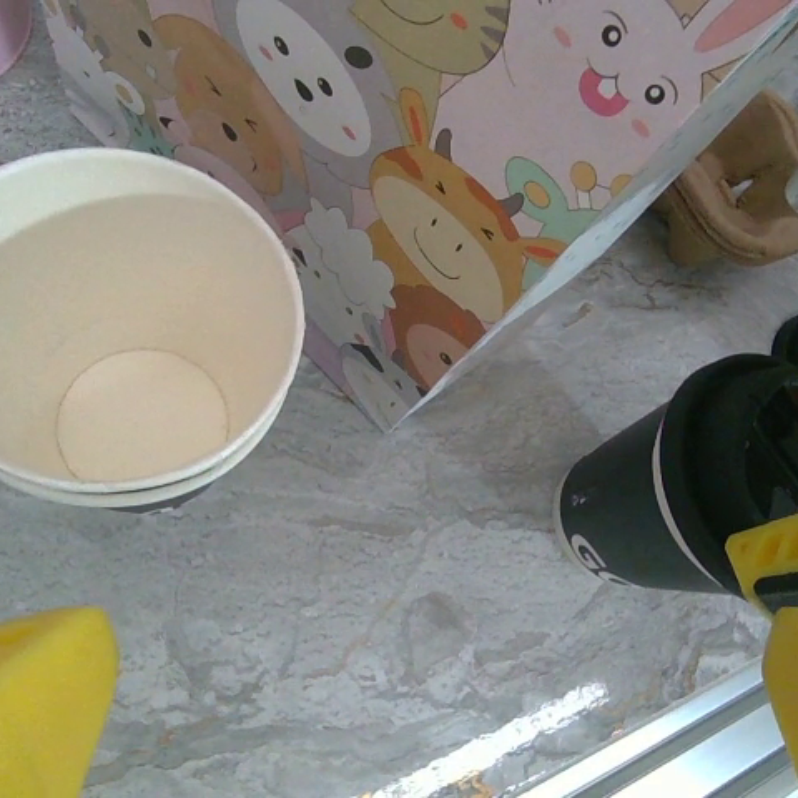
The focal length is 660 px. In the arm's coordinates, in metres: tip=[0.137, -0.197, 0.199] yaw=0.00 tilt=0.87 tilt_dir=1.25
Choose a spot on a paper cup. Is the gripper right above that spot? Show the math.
Paper cup: pixel (98, 323)
Going straight down, the gripper lands at: (278, 647)
Error right in the image ~ -0.076 m
Error up in the image ~ 0.105 m
Image right, in the arm's axes = (cos(yaw), sin(yaw)) = (cos(0.00), sin(0.00)) = (1.000, 0.000)
Image up, in the arm's axes = (-sin(yaw), cos(yaw)) = (0.000, 1.000)
Move = error right * image right + error up * image up = -0.076 * (1.000, 0.000) + 0.105 * (0.000, 1.000) = (-0.076, 0.105) m
New position = tip + move = (0.137, -0.197) + (-0.076, 0.105) = (0.061, -0.092) m
Length of the move = sqrt((-0.076)**2 + 0.105**2) = 0.130 m
Lined up (within 0.02 m)? 0.130 >= 0.02, so no
